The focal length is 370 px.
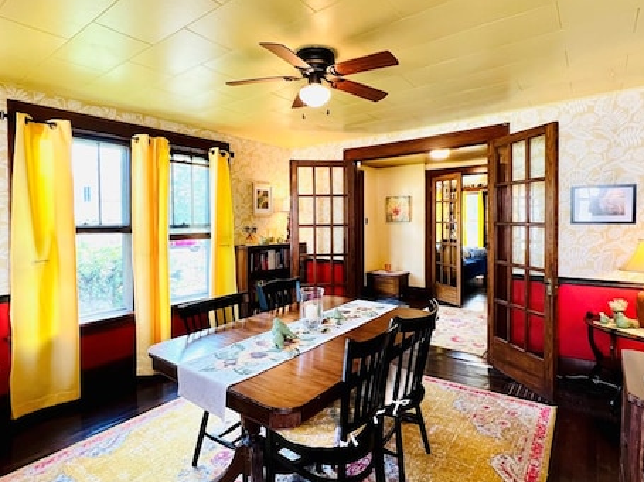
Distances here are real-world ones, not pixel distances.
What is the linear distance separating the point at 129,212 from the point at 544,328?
12.2ft

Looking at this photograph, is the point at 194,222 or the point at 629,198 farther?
the point at 194,222

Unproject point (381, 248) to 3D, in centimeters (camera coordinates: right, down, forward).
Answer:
(112, 11, 702)

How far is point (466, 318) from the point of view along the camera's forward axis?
5125 mm

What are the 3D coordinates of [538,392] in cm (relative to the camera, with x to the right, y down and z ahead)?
(173, 120, 302)

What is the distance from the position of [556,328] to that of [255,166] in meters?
3.61

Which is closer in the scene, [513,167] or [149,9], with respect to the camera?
[149,9]

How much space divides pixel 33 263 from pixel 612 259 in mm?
4622

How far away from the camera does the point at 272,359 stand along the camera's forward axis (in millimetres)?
1838

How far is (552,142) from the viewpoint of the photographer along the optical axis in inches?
109

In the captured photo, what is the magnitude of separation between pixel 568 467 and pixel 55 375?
140 inches

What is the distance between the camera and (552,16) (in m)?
1.81

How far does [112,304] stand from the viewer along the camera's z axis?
11.3ft

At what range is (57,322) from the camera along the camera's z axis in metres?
2.91

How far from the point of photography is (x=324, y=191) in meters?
4.75

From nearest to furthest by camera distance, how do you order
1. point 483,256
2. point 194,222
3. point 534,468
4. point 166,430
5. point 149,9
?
point 149,9 → point 534,468 → point 166,430 → point 194,222 → point 483,256

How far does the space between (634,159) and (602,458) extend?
7.48ft

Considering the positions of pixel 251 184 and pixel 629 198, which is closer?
pixel 629 198

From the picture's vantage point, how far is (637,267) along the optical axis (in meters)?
2.65

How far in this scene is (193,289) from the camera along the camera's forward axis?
4125 mm

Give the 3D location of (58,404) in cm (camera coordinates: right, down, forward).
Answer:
(-203, 126, 292)

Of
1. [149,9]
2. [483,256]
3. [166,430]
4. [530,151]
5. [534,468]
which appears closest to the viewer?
[149,9]

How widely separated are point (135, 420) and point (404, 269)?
507cm
